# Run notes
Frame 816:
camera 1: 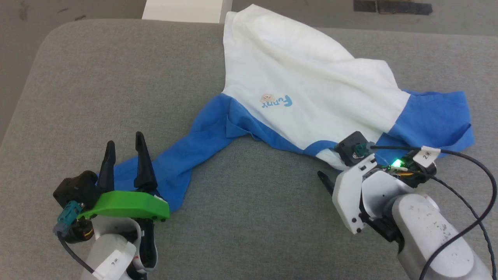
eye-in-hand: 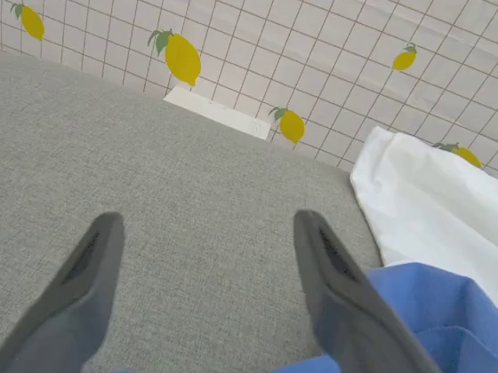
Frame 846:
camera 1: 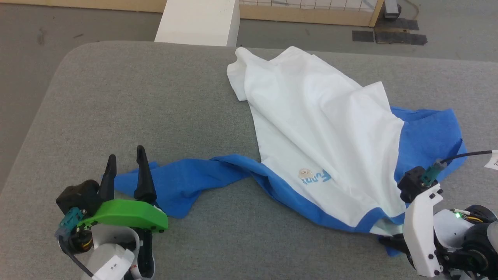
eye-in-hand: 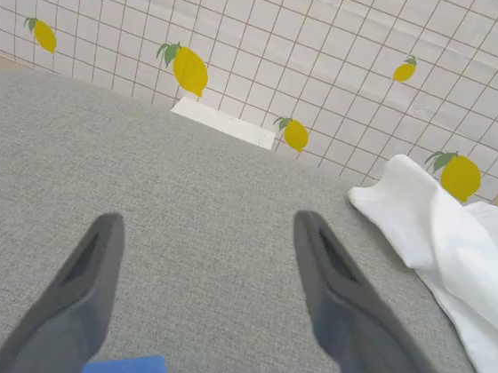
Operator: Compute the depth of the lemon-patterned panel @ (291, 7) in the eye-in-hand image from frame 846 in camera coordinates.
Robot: Depth: 32.4 inches.
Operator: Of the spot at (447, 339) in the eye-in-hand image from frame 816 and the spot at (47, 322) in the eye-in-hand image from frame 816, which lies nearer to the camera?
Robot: The spot at (47, 322) in the eye-in-hand image from frame 816 is in front.
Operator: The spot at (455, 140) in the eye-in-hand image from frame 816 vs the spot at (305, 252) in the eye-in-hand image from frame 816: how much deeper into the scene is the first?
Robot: Around 30.2 inches deeper.
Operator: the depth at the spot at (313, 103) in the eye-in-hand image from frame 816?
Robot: Around 35.2 inches.
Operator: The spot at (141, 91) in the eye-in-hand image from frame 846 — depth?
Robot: The depth is 37.8 inches.
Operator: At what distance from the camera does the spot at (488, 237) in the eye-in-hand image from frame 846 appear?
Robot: Somewhere near 14.0 inches.
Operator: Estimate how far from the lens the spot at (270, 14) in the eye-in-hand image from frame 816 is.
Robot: 32.0 inches from the camera.
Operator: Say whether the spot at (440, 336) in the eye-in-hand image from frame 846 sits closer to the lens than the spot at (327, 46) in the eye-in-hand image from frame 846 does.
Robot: yep
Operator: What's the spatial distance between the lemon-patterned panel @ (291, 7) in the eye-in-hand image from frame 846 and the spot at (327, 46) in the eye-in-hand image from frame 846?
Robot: approx 3.9 inches
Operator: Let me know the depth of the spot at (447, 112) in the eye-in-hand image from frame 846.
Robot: Around 34.5 inches.
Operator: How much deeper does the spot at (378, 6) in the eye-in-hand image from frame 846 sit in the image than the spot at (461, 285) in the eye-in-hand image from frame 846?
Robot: My estimate is 19.2 inches.
